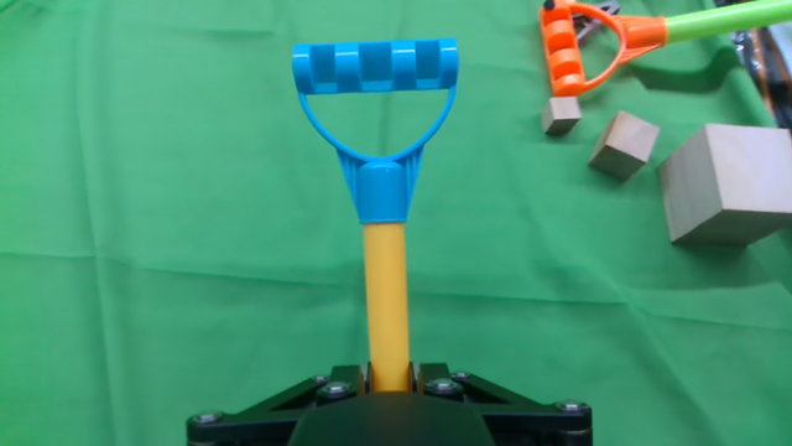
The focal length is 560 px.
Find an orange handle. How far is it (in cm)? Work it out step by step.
Pixel: (641, 31)
Edge pixels: (545, 48), (657, 48)
Size in the image = 657 - 545 = 112 px
True size ~ 8.1 cm
Distance from the camera = focal length * true size / size in the image = 560 * 8.1 / 112 = 40.5 cm
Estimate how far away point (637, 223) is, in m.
0.39
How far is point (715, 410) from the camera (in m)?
0.35
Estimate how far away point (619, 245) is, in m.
0.39
